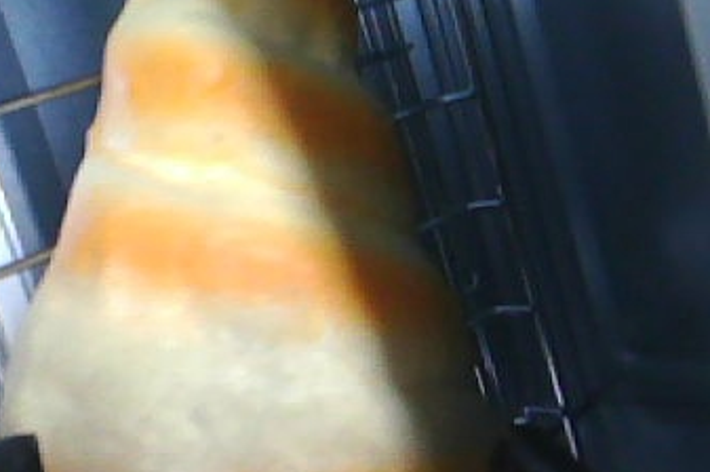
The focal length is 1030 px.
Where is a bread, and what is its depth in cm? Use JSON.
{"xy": [243, 378], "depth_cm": 11.7}
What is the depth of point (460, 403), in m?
0.125
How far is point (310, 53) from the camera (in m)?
0.144
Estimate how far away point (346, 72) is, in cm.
14.8
